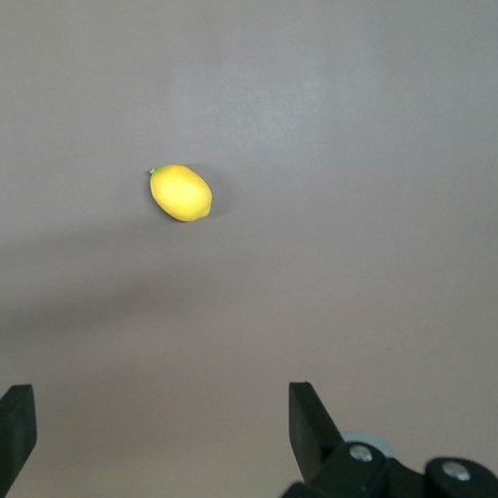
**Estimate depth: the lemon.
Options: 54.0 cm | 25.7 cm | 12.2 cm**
54.0 cm

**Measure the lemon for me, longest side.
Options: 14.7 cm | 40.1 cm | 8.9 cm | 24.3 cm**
8.9 cm

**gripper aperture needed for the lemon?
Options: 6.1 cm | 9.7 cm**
6.1 cm

